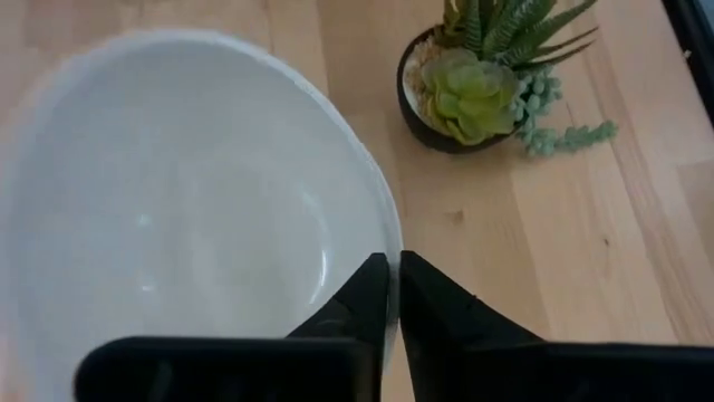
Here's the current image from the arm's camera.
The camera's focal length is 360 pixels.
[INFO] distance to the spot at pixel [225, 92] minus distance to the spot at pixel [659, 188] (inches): -7.0
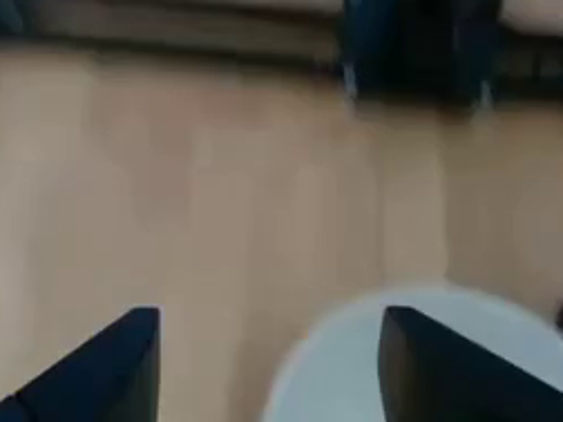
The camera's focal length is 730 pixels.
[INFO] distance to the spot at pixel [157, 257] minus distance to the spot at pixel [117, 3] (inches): -4.4
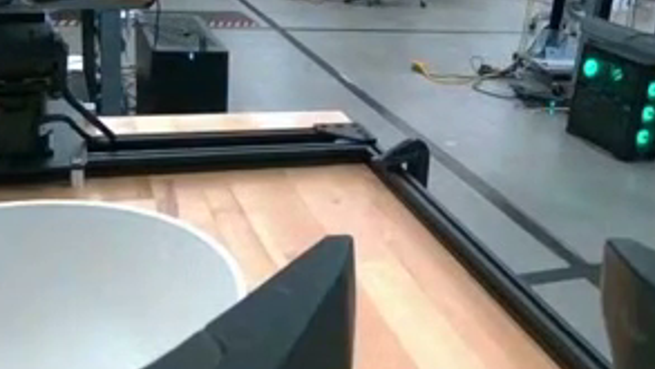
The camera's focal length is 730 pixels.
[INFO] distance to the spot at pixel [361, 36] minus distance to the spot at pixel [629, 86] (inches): 71.5
